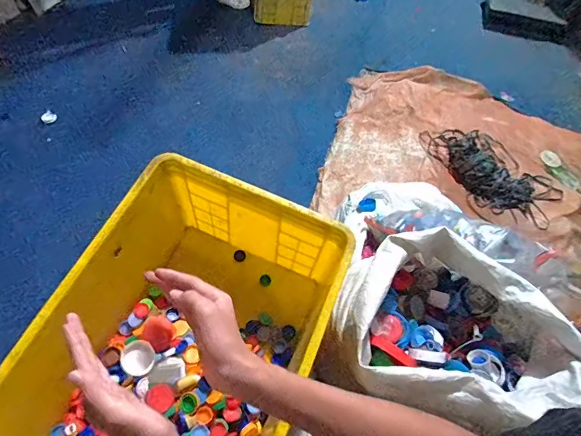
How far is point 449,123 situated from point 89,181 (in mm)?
2054

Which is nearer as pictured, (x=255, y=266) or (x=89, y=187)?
(x=255, y=266)

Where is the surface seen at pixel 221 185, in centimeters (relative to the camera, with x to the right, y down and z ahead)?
(-13.7, -6.5, 76.0)

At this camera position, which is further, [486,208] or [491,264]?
[486,208]

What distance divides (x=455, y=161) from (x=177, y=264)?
1.564 meters

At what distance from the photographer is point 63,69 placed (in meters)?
2.282

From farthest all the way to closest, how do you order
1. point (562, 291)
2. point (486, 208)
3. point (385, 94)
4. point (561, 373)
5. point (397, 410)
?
point (385, 94) → point (486, 208) → point (562, 291) → point (561, 373) → point (397, 410)

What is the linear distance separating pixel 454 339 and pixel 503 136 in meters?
1.760

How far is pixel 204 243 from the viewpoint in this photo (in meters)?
1.015

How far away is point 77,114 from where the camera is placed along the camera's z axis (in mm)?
2161

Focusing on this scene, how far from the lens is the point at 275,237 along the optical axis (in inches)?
34.18

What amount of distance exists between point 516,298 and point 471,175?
1.396 m

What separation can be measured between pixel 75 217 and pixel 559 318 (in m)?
2.067

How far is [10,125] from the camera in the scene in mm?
1951

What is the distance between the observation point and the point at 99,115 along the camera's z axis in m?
2.203

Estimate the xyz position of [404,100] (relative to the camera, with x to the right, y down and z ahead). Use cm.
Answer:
(69.2, -72.0, 236.8)

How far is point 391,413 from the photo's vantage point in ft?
1.360

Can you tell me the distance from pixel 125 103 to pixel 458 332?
7.147ft

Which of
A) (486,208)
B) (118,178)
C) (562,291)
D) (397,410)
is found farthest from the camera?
(118,178)

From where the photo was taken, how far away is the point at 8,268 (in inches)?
70.17

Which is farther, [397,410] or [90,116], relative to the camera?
[90,116]

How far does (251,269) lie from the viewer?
1008mm

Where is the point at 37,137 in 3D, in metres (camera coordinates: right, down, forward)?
(-1.361, -0.432, 2.027)
